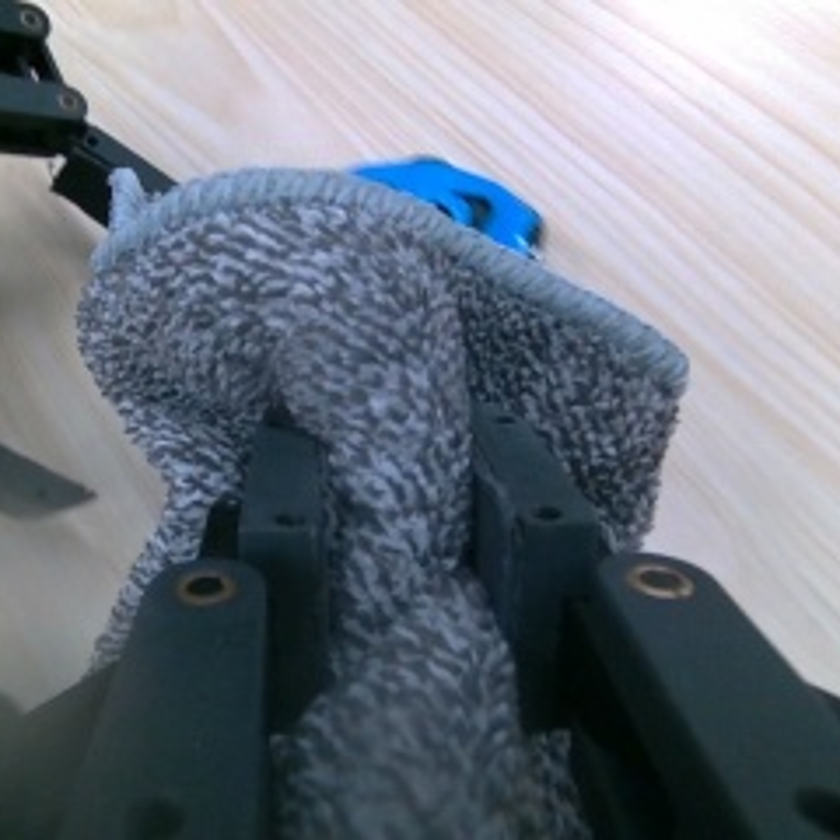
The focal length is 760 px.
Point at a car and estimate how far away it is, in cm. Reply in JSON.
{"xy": [453, 190], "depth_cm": 20.5}
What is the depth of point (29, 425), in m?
0.207
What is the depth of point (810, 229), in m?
0.215
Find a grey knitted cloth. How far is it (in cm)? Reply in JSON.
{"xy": [365, 330], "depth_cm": 8.6}
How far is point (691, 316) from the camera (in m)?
0.206
